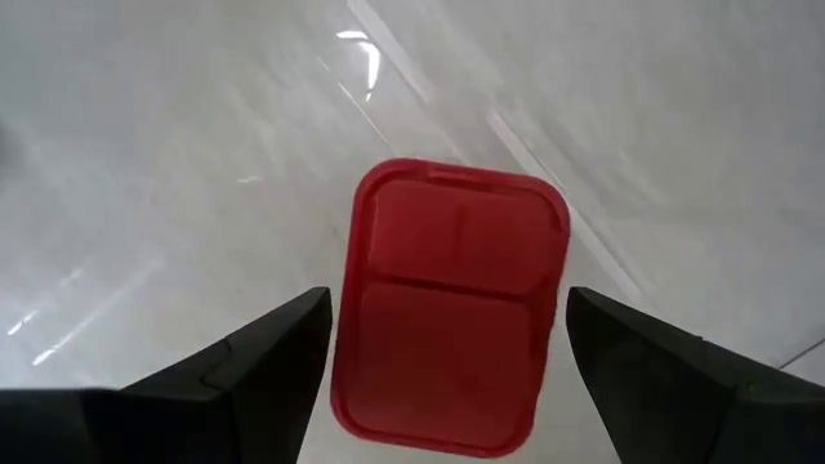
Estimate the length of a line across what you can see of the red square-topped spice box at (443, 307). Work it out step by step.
Real size ≈ 4.8 cm
Edges: (342, 292), (551, 324)
Size in pixels = √((551 − 342)² + (324 − 292)²) = 211 px
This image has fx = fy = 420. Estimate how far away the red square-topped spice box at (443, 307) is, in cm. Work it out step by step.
Distance from the camera = focal length × real size / size in pixels = 420 × 4.8 / 211 = 9.6 cm
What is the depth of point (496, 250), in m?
0.091
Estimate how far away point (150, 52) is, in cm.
16.8
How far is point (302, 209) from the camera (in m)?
0.173
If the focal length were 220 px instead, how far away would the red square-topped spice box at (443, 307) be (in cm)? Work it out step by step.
Distance from the camera = focal length × real size / size in pixels = 220 × 4.8 / 211 = 5.0 cm
